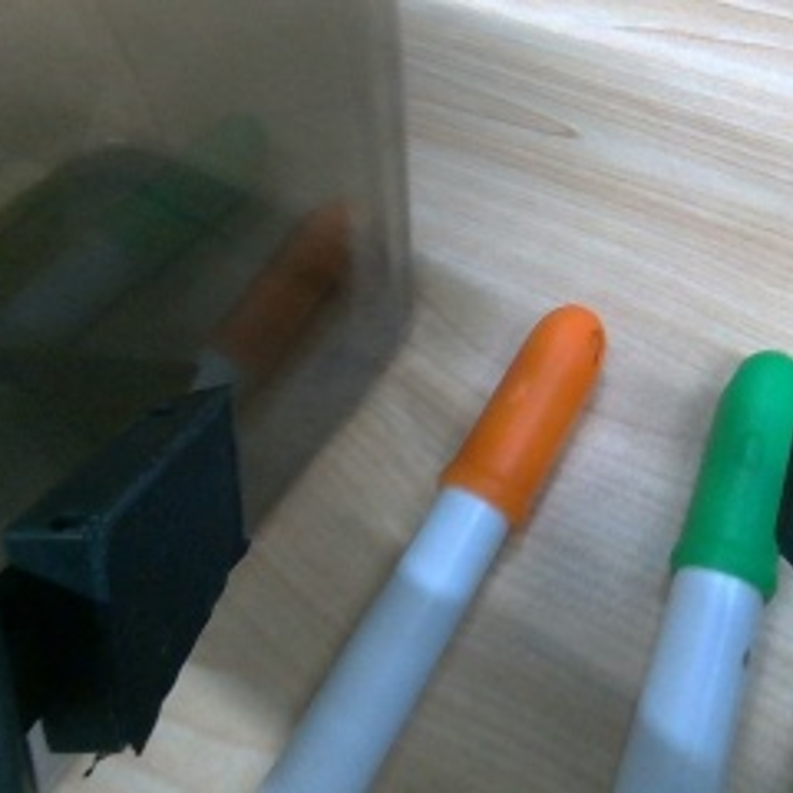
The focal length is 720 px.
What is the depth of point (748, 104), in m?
0.189
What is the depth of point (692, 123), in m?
0.188
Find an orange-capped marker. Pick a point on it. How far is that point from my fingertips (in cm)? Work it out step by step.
Where the fingertips would meet: at (495, 438), depth ≈ 11.2 cm
Orange-capped marker: at (533, 411), depth ≈ 13.5 cm
Ahead = object depth - fingertip depth = 13.5 - 11.2 = 2.3 cm
Right of the fingertips ≈ 0.9 cm
Down from the fingertips ≈ -0.4 cm
Straight-line distance = √(ahead² + right² + down²) = √(2.3² + 0.9² + (-0.4)²) = 2.5 cm
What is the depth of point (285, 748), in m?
0.115
